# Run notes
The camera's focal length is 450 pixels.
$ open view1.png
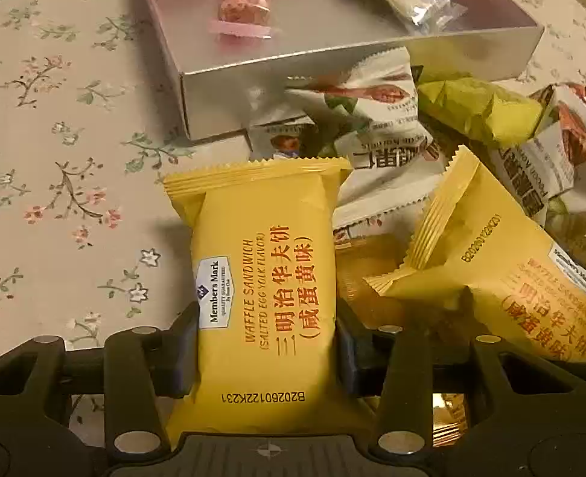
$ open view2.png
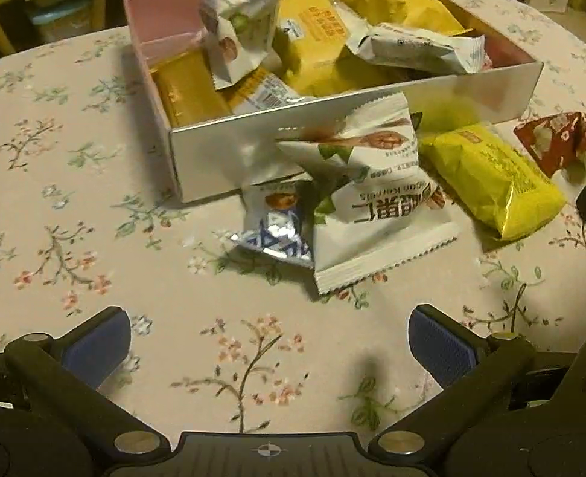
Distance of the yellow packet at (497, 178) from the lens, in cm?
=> 21.1
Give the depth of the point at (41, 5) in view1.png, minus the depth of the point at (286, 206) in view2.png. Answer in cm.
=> 9.6
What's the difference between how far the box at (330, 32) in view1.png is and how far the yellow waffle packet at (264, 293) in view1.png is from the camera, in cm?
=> 16.4
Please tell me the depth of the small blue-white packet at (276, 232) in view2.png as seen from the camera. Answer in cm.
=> 19.9
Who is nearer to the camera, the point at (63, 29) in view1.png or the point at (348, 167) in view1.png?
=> point at (348, 167) in view1.png
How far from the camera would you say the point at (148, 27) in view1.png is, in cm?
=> 29.2
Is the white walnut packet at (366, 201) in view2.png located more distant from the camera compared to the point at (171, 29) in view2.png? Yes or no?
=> no
